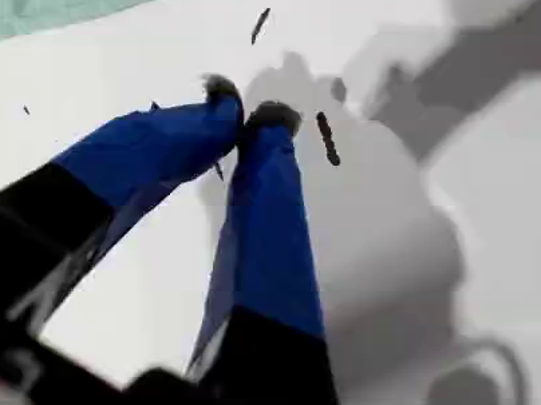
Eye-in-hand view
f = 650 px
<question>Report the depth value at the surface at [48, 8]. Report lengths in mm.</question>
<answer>220 millimeters</answer>
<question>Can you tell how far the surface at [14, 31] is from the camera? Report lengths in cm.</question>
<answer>22.9 centimeters</answer>
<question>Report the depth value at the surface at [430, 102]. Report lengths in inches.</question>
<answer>6.1 inches</answer>
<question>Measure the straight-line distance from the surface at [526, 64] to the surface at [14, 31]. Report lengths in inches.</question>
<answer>6.8 inches</answer>
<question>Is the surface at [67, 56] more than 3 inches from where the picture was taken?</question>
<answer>Yes</answer>
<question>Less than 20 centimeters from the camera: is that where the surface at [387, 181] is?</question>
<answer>Yes</answer>
